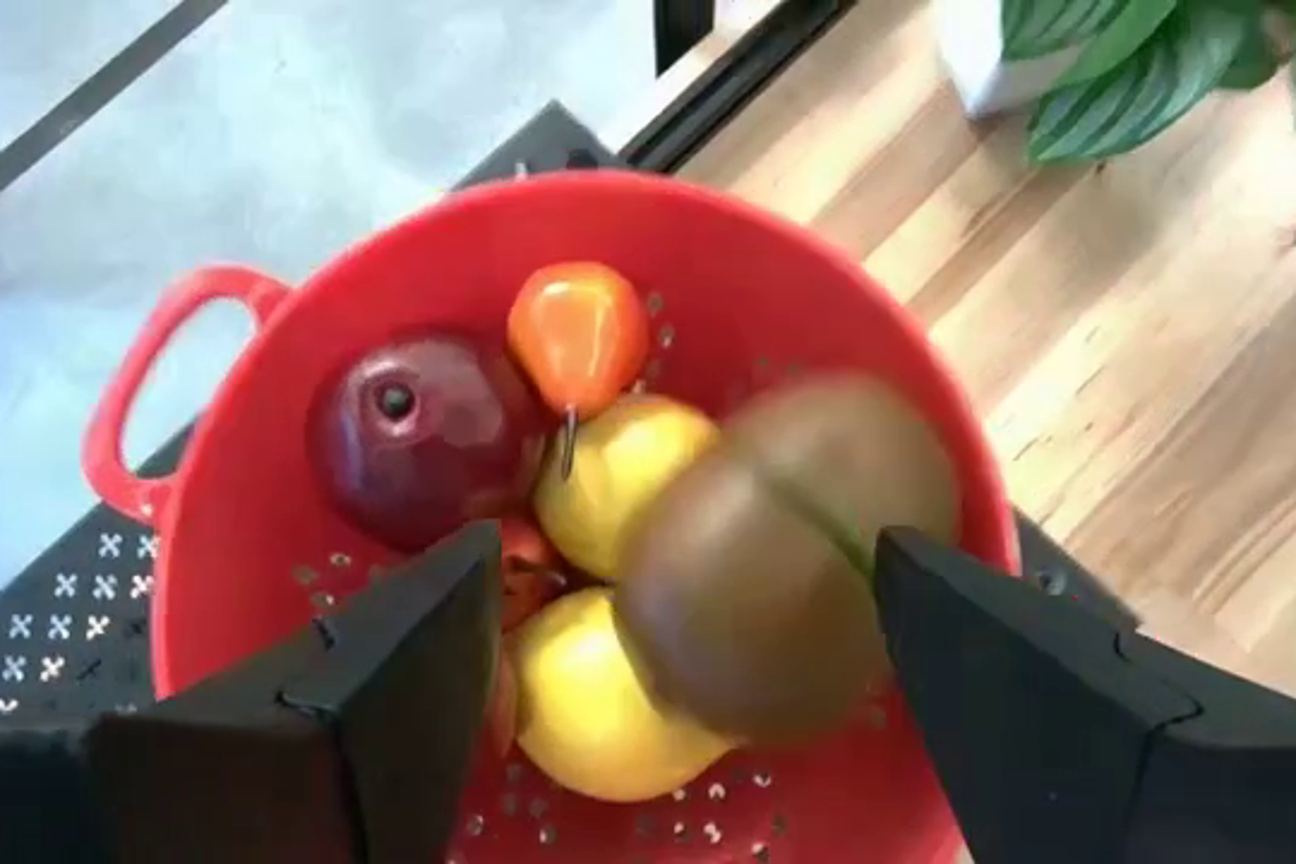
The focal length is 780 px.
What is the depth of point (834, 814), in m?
0.153
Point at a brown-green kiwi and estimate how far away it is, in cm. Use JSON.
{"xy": [783, 589], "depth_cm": 12.9}
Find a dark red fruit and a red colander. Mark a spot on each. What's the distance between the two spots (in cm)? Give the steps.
Dark red fruit: pixel (421, 433), depth ≈ 14.4 cm
Red colander: pixel (210, 519), depth ≈ 15.0 cm
Difference in the image plane ≈ 4.6 cm
Depth difference = 15.0 - 14.4 = 0.6 cm
Straight-line distance = √(difference in the image plane² + depth difference²) = √(4.6² + 0.6²) = 4.6 cm
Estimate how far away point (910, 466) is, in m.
0.133
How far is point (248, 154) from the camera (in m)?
1.401
